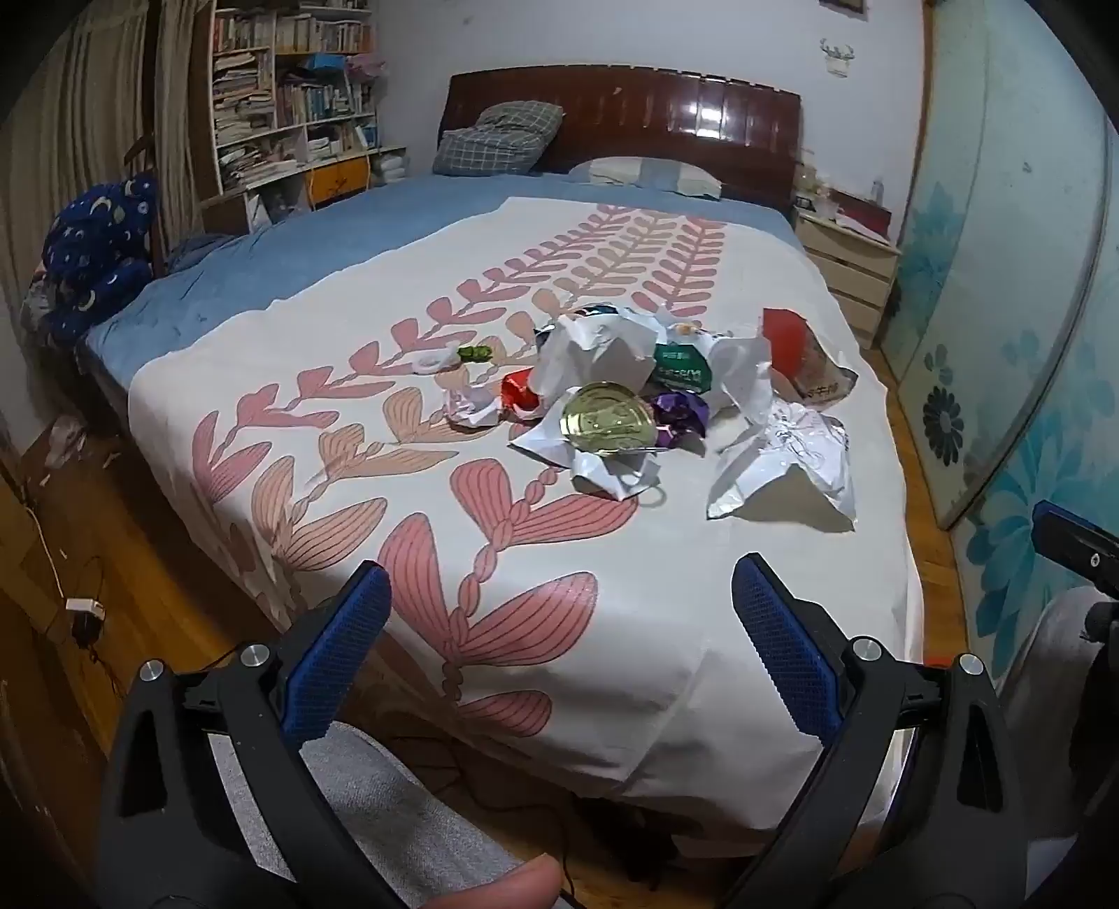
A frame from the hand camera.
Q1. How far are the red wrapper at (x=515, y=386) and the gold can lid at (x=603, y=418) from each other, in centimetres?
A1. 9.4 cm

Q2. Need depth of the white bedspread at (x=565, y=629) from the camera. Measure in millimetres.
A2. 171 mm

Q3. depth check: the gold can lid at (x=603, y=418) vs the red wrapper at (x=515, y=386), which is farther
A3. The red wrapper

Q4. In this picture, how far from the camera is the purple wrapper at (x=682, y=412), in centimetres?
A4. 25.8 cm

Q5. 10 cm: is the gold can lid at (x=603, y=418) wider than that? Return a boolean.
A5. False

